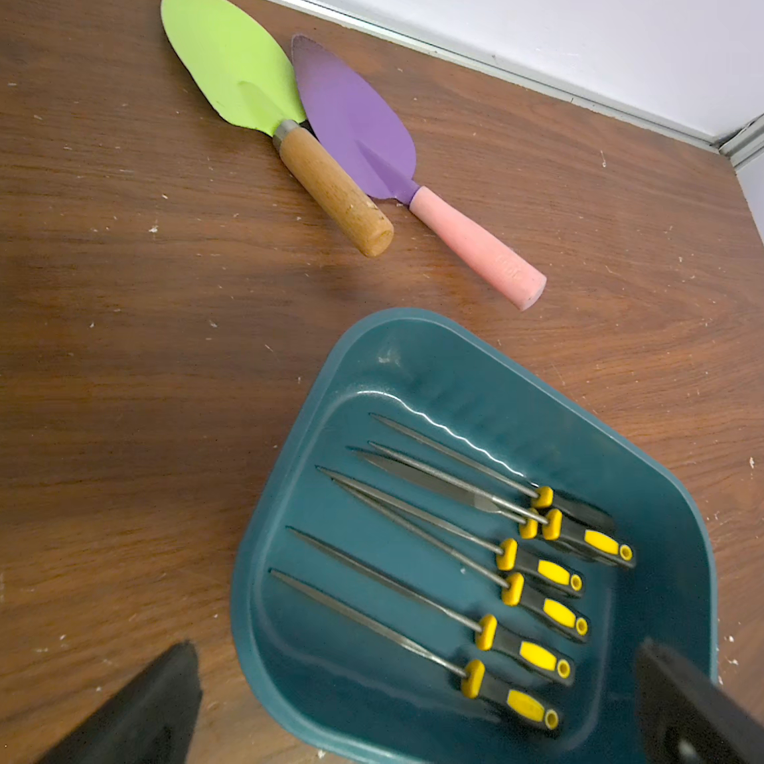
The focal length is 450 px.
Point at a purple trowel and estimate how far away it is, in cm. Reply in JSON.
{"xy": [360, 129], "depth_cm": 29.7}
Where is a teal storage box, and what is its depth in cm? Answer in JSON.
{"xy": [541, 444], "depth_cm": 26.3}
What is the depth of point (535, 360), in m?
0.329
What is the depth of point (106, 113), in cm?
23.1
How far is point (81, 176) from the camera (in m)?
0.217
